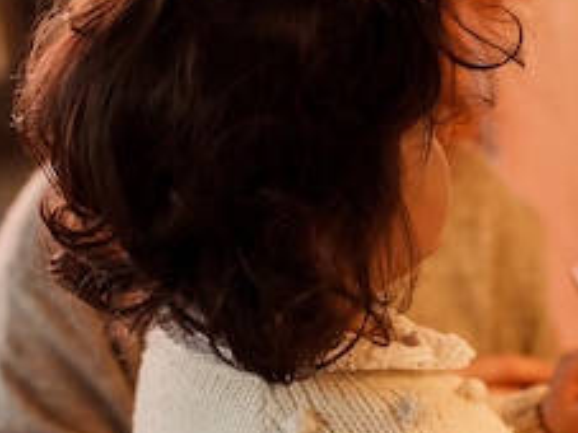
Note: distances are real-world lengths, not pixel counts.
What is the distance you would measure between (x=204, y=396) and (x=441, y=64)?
23 cm

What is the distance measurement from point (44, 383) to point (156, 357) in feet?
0.95

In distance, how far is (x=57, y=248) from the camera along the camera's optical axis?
116 centimetres

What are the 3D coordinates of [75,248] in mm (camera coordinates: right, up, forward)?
(-113, -17, 1004)

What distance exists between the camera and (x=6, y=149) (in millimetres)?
5474

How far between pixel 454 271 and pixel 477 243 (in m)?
0.03

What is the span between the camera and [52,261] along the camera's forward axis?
42.4 inches

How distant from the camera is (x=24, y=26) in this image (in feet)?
18.5

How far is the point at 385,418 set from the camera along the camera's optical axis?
0.99 meters

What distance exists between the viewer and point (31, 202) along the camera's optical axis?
55.7 inches

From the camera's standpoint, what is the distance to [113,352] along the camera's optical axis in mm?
1392

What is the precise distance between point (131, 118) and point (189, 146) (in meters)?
0.04

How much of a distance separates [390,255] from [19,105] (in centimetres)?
25

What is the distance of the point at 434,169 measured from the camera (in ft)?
3.20

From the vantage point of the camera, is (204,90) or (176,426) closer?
(204,90)

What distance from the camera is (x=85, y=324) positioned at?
1.37 meters

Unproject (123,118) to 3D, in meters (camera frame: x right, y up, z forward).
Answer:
(-0.08, 0.05, 0.93)

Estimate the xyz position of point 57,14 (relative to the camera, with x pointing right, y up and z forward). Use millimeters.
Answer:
(-133, 116, 1094)

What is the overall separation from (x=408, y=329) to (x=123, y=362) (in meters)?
0.42
